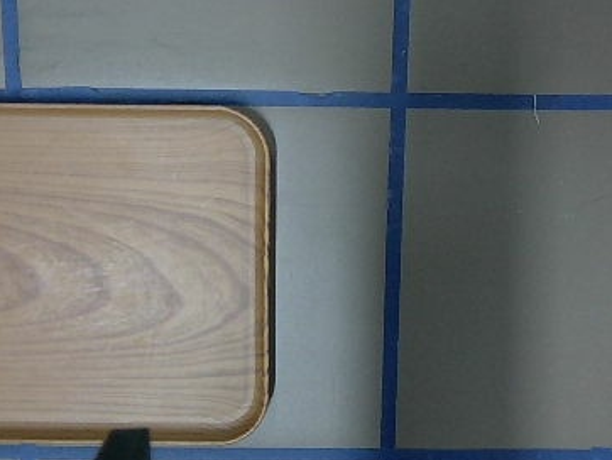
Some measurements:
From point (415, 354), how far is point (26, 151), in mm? It's about 286 mm.
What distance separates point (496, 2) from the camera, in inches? It's roughly 18.8 in from the lens.
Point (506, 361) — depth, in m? That's 0.530 m.
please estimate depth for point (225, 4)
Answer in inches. 18.9 in from the camera.
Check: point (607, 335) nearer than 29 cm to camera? No
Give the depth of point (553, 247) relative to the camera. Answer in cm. Roughly 51.2 cm.
